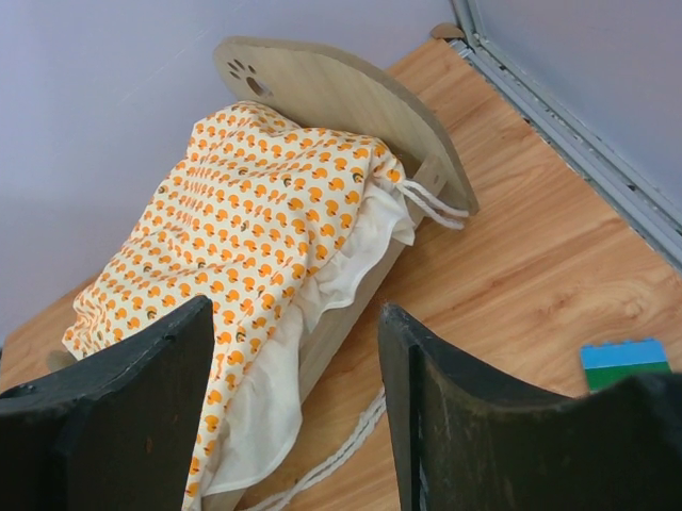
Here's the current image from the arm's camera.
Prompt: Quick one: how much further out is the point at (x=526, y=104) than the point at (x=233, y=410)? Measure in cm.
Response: 19.2 cm

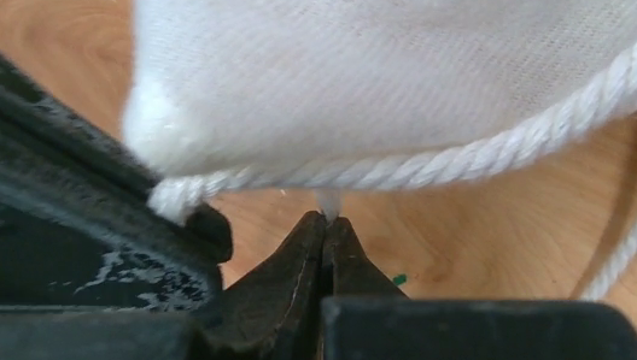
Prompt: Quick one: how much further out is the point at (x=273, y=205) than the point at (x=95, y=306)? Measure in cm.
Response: 12.0 cm

